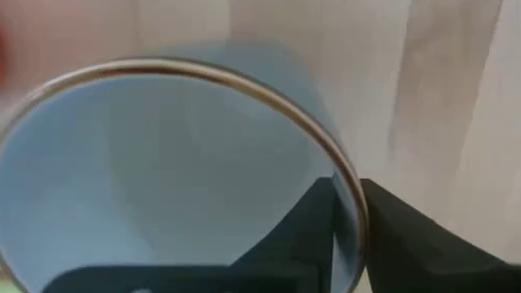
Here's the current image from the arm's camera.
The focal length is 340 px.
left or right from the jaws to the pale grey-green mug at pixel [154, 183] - Left
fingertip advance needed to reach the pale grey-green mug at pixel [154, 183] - 44 millimeters
